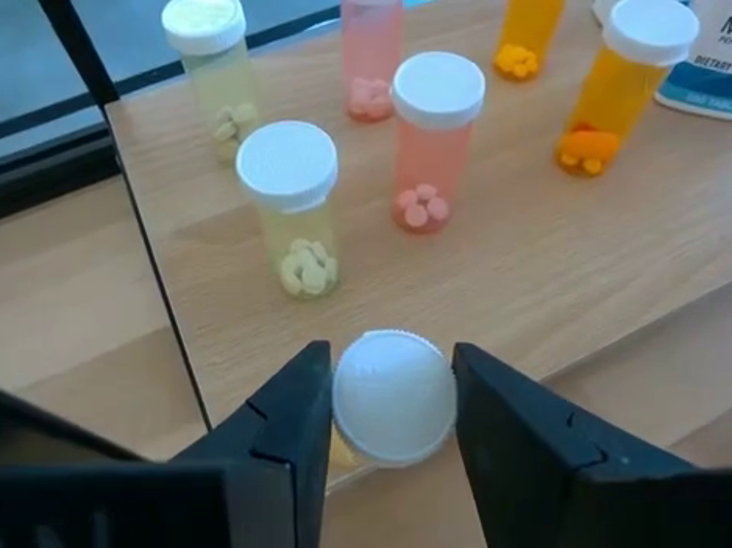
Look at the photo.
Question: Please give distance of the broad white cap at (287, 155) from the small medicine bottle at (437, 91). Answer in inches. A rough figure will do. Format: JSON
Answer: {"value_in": 2}

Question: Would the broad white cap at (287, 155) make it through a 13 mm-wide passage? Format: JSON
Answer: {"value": false}

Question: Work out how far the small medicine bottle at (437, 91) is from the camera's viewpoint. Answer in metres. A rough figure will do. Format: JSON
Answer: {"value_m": 0.15}

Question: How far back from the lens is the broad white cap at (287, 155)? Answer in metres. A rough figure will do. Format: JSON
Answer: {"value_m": 0.13}

